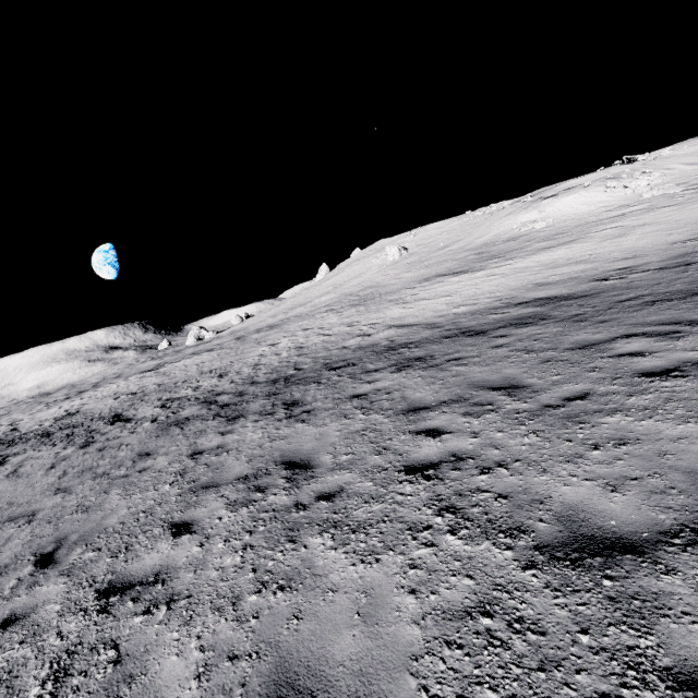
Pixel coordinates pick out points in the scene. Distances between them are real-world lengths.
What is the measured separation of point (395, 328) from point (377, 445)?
11.6 metres

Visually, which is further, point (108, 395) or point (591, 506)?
point (108, 395)

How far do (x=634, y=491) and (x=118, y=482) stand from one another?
942 cm

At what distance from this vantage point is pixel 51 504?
311 inches

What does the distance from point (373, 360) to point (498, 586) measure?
31.5ft

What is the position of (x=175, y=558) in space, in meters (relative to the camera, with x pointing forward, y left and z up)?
(4.54, 2.26, -2.73)

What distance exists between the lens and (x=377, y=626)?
2.84m

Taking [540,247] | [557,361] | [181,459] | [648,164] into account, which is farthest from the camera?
[648,164]

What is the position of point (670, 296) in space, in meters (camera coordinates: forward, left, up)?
(9.19, -8.46, 1.39)

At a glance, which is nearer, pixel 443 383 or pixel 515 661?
pixel 515 661

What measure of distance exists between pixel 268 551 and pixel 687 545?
3.95m

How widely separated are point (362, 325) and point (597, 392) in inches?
628

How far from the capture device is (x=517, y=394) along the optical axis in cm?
624

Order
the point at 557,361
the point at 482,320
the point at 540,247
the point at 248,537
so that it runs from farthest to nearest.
the point at 540,247
the point at 482,320
the point at 557,361
the point at 248,537

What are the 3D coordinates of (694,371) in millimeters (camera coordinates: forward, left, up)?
(5199, -5142, -333)

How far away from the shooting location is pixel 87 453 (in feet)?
38.2

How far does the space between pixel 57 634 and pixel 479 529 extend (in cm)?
473

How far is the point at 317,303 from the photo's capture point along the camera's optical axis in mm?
47781

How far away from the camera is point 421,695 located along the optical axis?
2.29 metres

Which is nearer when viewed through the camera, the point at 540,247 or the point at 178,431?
the point at 178,431

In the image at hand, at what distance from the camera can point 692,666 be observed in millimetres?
2035

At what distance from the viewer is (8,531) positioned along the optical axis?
280 inches

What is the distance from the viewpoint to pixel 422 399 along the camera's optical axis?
7344 mm
